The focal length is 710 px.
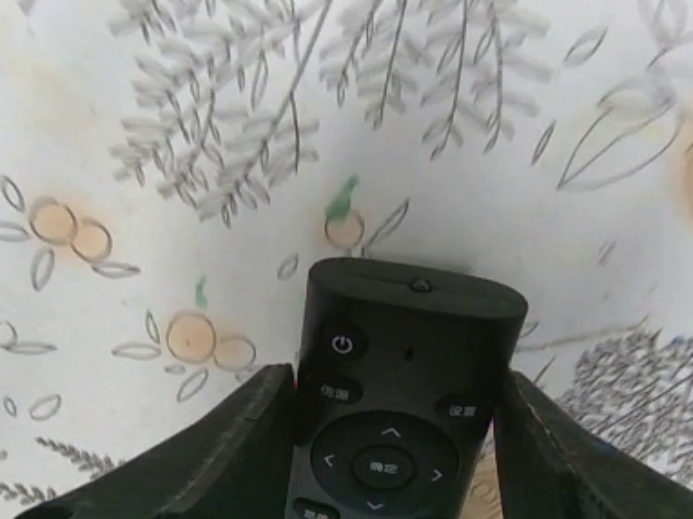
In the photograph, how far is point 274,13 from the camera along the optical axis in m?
0.128

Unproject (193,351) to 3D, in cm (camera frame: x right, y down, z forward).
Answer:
(-3.4, 2.0, 16.0)

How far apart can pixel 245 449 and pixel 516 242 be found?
0.237 ft

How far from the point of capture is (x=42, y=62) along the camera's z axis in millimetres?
134

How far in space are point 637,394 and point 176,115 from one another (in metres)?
0.117

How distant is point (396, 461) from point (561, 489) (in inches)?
2.37

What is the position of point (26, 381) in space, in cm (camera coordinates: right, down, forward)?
(-7.2, 2.8, 16.5)

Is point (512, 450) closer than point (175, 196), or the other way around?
point (512, 450)

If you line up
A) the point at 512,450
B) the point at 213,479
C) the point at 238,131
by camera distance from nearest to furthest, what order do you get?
the point at 213,479 < the point at 512,450 < the point at 238,131

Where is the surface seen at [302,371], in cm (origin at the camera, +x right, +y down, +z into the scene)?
(-0.8, 2.1, 13.6)

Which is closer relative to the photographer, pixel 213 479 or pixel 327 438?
pixel 213 479

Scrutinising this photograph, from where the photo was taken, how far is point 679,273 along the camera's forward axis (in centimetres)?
14.6

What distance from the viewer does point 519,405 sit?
115 millimetres

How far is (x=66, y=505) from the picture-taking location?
7.8 centimetres

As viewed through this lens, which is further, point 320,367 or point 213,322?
point 213,322

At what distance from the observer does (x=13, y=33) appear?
5.19 inches

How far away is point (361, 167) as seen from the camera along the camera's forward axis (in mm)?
139

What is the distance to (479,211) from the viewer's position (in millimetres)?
142

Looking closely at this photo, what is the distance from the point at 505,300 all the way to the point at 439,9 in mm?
54

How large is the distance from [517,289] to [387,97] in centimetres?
4.9

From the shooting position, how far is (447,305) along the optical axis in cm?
12.6

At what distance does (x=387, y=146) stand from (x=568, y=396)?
0.239 ft

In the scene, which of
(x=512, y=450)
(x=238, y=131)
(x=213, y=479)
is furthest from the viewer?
(x=238, y=131)
